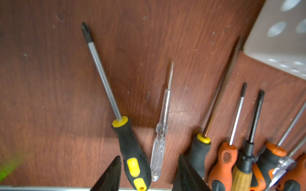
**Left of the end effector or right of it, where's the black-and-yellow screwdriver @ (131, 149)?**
Left.

